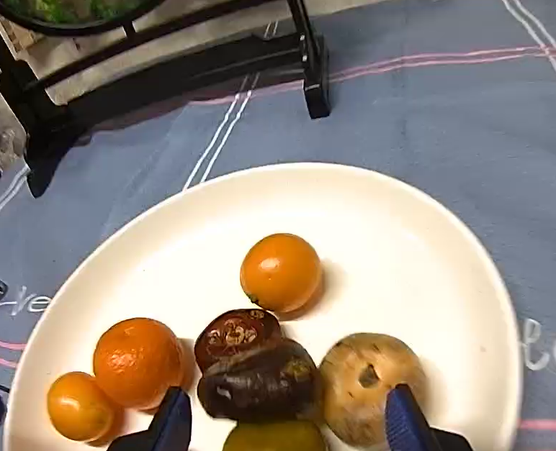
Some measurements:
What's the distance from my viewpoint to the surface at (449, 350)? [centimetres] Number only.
16.9

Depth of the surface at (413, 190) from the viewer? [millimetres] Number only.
214

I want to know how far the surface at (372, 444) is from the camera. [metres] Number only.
0.145

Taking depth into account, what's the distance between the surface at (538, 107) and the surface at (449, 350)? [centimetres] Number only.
21.1

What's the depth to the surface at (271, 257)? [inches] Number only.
8.1

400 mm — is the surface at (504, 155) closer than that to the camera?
yes

